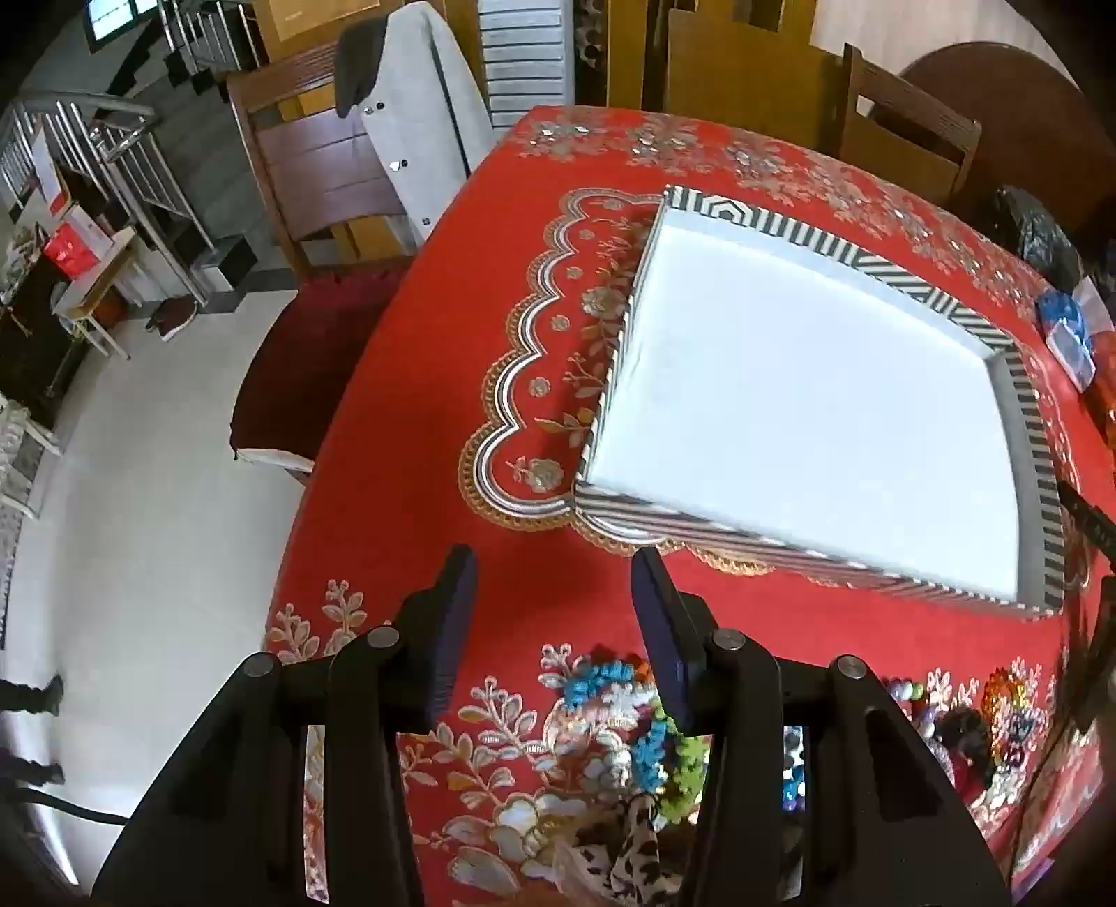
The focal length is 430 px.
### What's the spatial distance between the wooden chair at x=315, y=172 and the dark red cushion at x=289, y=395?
42.3 centimetres

